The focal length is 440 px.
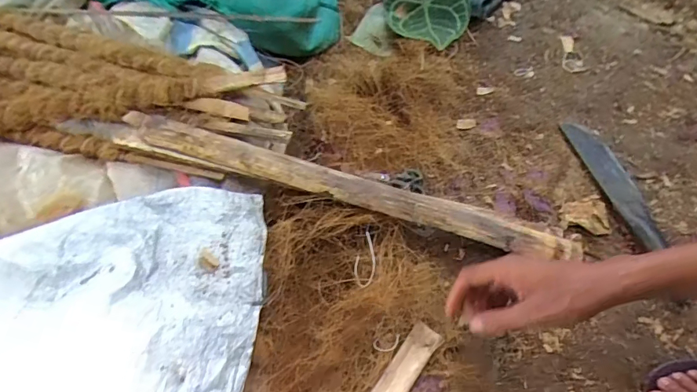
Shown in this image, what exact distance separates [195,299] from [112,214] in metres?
0.155

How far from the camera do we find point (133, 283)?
1.644 ft

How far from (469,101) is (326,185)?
14.99 inches

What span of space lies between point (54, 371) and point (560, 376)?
586mm

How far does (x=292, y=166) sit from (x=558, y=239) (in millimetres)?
393

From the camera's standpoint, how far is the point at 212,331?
0.490 m

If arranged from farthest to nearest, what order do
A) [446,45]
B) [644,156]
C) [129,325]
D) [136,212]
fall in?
[446,45] → [644,156] → [136,212] → [129,325]

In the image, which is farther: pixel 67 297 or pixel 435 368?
pixel 435 368

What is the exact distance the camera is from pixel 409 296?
588 millimetres

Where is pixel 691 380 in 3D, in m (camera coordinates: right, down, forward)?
(0.405, 0.218, 0.513)

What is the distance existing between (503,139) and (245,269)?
0.500 metres

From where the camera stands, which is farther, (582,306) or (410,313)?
(410,313)

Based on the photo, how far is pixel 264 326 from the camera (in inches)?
22.42

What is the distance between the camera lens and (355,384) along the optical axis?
1.847 feet

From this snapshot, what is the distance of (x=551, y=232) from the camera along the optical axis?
650 mm

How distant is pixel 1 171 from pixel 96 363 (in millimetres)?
325

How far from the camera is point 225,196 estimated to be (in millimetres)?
590

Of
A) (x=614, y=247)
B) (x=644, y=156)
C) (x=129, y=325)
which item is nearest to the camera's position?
(x=129, y=325)

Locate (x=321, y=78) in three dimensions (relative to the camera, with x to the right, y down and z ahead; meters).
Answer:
(-0.052, -0.225, 0.849)

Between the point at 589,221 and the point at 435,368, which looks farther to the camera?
the point at 589,221

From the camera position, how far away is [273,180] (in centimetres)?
61.6

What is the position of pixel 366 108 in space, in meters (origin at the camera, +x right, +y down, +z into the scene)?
(0.030, -0.152, 0.761)

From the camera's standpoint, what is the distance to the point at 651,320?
0.579 m
